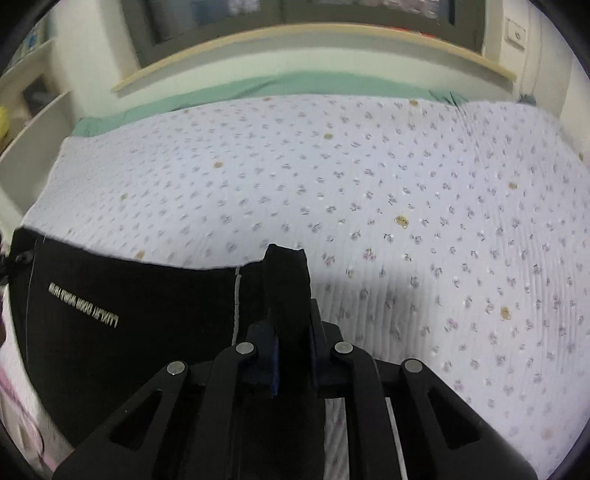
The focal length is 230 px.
### Which one is closer up, pixel 136,133 or pixel 469,197?
Pixel 469,197.

### How far would I have to move to get from pixel 290,59 to pixel 469,197 in a straight line in cm?
53.6 centimetres.

### Work out whether pixel 290,59 or pixel 208,300 is the more distant one.
Pixel 290,59.

### Distance between pixel 208,300 and pixel 365,135 please
Answer in cm.
35.6 centimetres.

### From where this photo was taken, how far away is pixel 427,253 in cm?
24.0 centimetres.

